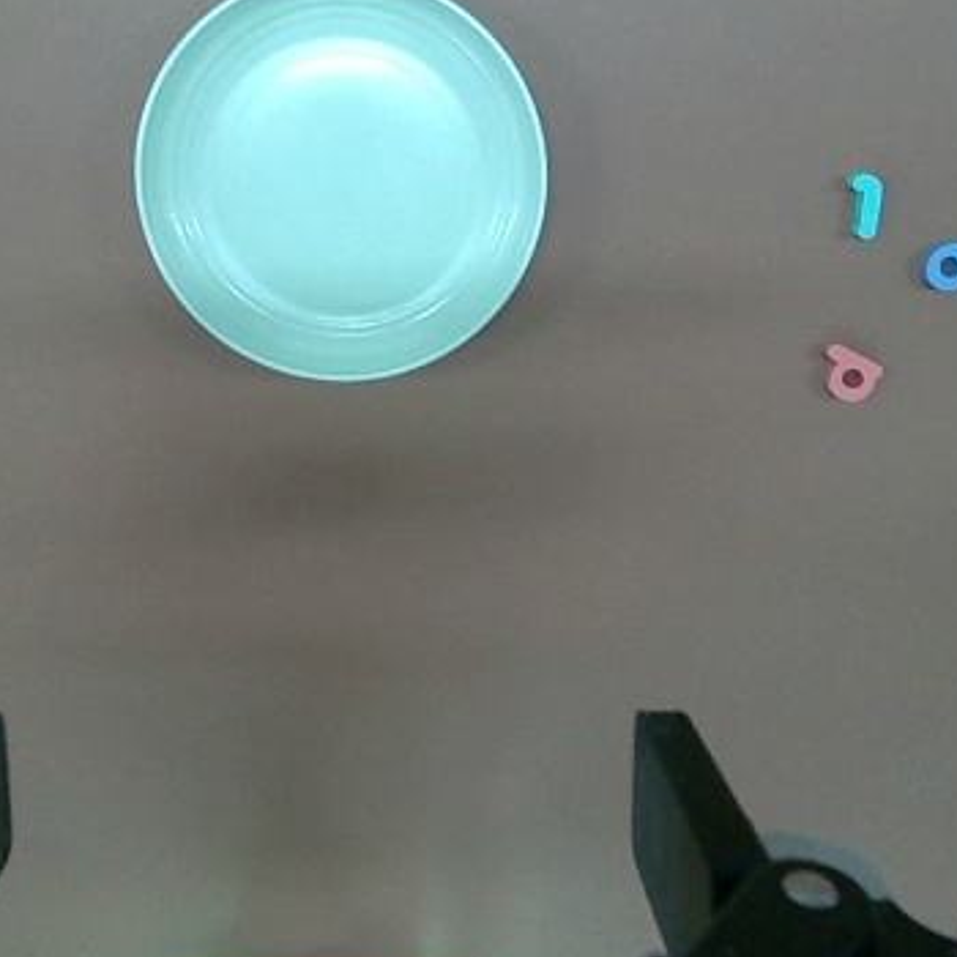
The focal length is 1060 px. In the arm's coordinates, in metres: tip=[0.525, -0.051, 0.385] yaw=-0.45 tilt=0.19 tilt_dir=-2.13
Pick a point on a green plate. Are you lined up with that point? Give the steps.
Green plate: pixel (345, 173)
Going straight down, the gripper lands at: (385, 247)
Offset right in the image ≈ -0.018 m
Offset up in the image ≈ 0.038 m
Image right, in the arm's axes = (cos(yaw), sin(yaw)) = (cos(-0.45), sin(-0.45)) = (0.900, -0.435)
Image up, in the arm's axes = (-sin(yaw), cos(yaw)) = (0.435, 0.900)
Move = offset right × image right + offset up × image up = -0.018 × (0.900, -0.435) + 0.038 × (0.435, 0.900) = (0.000, 0.042) m
Goal = tip + move = (0.525, -0.051) + (0.000, 0.042) = (0.525, -0.009) m
Distance to move = √(0.000² + 0.042²) = 0.042 m
Lined up (within 0.02 m)? 0.042 ≥ 0.02, so no
